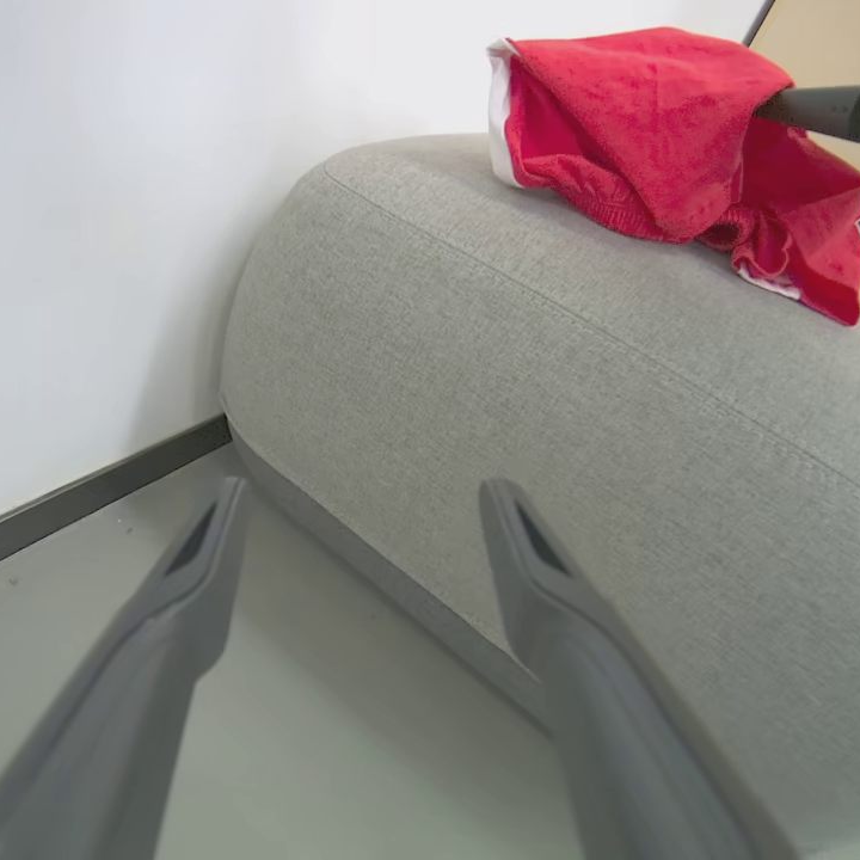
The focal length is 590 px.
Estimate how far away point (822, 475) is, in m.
0.277
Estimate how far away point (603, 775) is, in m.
0.063
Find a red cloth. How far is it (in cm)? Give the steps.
Location: (639, 135)
Opposite edges: (660, 240), (739, 44)
Apparent size = sqrt((739 - 660)^2 + (240 - 44)^2) = 211 px
Physical size ≈ 11.5 cm
Distance from the camera = focal length * physical size / apparent size = 590 * 11.5 / 211 = 32.2 cm
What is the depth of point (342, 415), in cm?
40.9
